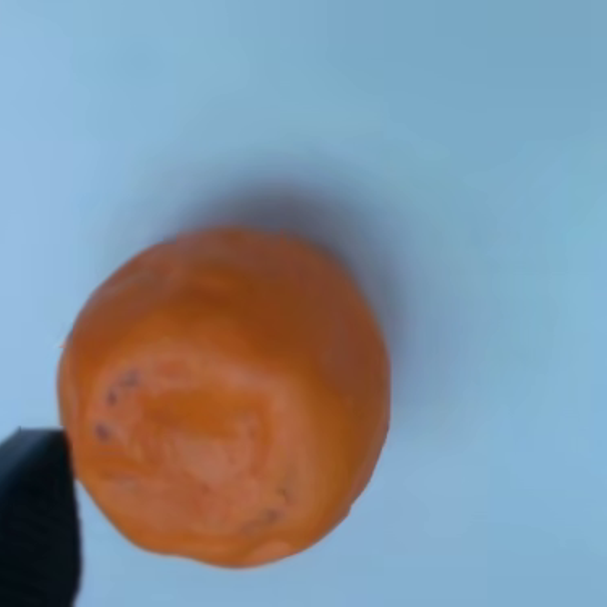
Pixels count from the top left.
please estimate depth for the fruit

Measured from the camera, the fruit is 179 millimetres away.

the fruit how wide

For the fruit, the width is 68 millimetres.

